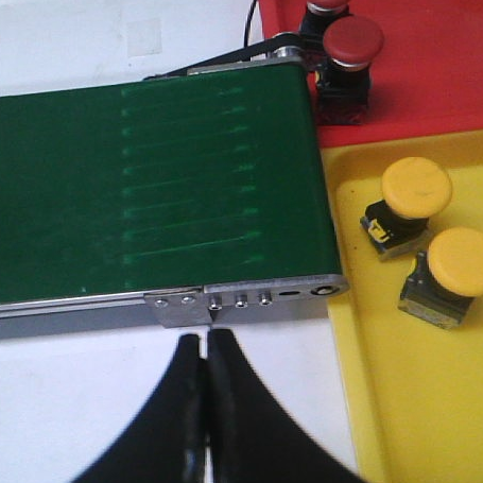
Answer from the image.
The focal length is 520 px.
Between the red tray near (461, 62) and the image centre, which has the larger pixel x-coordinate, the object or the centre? The object
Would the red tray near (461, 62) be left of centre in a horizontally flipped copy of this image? Yes
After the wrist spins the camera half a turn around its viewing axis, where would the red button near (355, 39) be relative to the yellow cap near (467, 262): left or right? Right
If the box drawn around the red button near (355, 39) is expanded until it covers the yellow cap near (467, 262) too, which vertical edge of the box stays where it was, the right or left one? Left
